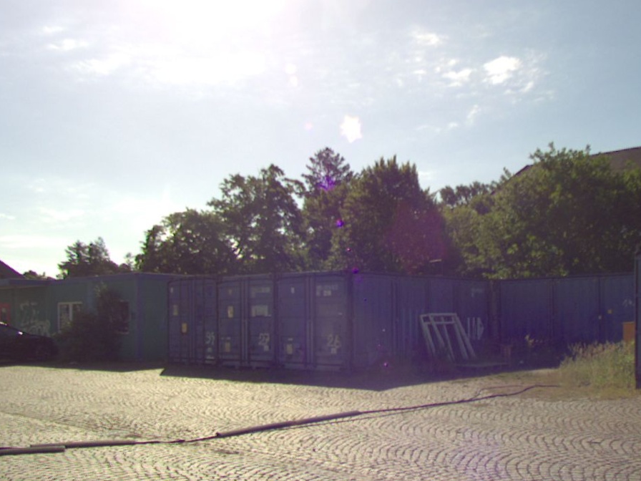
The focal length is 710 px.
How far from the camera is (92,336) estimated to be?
84.4 ft

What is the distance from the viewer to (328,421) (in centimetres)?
1024

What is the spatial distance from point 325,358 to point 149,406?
19.1 ft

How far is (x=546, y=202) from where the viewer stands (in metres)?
33.0

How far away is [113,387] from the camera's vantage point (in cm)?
1652

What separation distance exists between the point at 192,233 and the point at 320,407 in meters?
45.2

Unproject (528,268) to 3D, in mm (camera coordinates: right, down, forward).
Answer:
(11601, 1511, 39220)

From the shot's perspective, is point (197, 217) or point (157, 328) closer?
point (157, 328)

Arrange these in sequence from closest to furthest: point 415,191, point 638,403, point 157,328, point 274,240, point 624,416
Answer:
point 624,416
point 638,403
point 157,328
point 415,191
point 274,240

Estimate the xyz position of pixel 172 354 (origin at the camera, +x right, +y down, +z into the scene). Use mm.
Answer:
(-4605, 3467, 22376)

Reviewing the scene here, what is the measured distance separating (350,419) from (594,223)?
24730 mm

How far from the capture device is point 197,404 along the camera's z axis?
42.4 ft

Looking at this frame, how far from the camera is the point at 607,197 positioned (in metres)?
31.3

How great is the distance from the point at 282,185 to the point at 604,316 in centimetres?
4197

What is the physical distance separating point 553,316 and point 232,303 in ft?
31.5

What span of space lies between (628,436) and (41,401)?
438 inches

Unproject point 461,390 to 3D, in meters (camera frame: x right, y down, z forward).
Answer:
(2.75, 2.84, 13.64)

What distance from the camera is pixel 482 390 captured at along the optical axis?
532 inches

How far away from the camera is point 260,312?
19.6 meters

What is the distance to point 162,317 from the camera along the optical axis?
2519 cm

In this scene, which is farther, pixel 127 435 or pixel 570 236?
pixel 570 236

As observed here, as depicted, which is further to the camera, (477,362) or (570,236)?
(570,236)

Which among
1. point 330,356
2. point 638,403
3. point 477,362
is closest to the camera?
point 638,403
